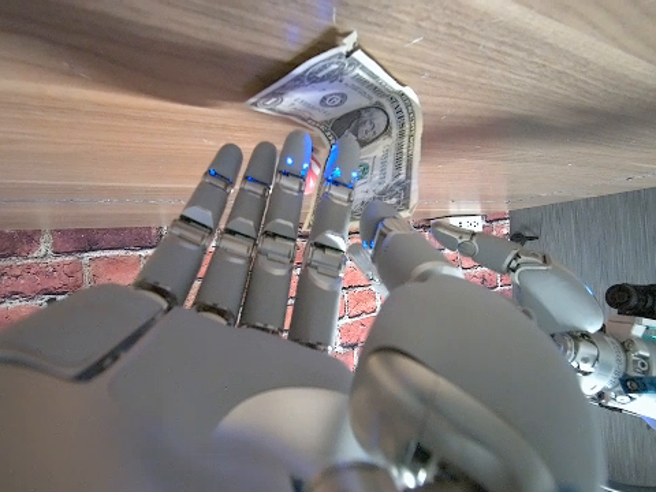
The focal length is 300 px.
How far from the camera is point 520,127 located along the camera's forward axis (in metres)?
0.27

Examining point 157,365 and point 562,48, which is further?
point 562,48

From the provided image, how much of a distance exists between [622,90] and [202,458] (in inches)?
11.81

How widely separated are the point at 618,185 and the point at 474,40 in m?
0.67

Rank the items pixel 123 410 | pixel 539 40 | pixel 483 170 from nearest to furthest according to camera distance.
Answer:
1. pixel 123 410
2. pixel 539 40
3. pixel 483 170

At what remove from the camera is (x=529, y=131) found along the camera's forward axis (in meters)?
0.28

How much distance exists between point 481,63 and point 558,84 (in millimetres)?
68

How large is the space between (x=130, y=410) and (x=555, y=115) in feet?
1.02

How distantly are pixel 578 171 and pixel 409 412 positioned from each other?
1.822 feet

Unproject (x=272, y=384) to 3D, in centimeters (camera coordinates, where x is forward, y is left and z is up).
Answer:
(6.2, 1.2, -2.7)

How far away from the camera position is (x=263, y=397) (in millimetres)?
59

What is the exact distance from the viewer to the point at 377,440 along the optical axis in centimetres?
5.5

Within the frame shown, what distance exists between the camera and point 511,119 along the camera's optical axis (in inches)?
9.88

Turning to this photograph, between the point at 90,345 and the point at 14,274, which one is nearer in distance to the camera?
the point at 90,345

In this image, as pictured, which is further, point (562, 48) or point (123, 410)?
point (562, 48)

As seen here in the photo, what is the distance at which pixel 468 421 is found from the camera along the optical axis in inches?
2.01

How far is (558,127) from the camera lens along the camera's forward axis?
279mm

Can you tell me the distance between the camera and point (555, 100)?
0.23 metres

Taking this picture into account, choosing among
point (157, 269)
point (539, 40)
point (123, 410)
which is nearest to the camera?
point (123, 410)

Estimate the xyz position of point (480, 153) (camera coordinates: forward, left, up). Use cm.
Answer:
(33.8, -15.7, 8.8)

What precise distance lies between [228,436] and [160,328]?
27 mm

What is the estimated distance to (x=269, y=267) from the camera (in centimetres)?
10.3

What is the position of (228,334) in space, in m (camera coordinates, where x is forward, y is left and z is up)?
(0.069, 0.024, -0.019)
